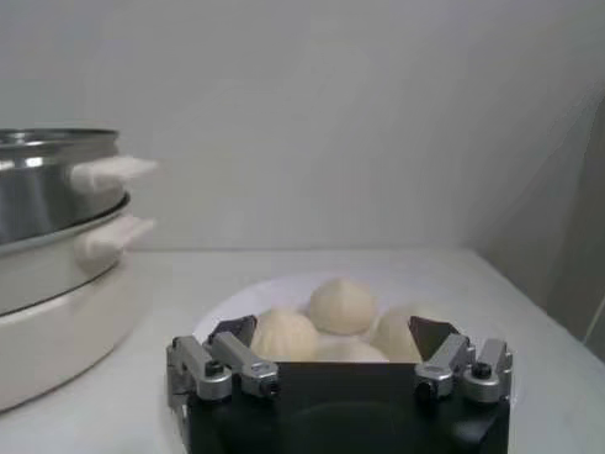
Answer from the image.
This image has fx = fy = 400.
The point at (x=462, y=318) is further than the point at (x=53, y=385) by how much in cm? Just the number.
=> 14.2
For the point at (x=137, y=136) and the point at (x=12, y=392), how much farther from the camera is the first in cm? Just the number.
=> 29.2
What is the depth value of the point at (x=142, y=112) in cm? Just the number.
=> 61.6
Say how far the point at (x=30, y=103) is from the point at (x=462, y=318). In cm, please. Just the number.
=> 69.1
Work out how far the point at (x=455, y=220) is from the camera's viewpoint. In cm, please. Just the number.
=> 66.9
